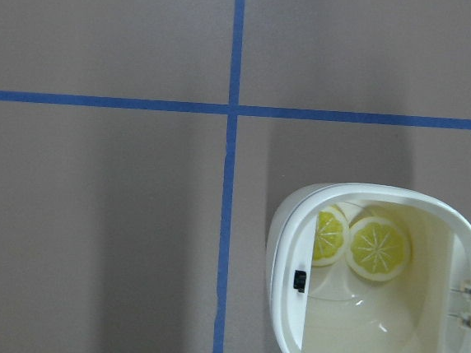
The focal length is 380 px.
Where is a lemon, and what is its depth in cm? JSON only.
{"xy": [377, 254], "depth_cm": 35.5}
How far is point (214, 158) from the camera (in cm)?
37.8
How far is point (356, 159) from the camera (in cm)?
37.8
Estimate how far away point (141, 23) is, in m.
0.383
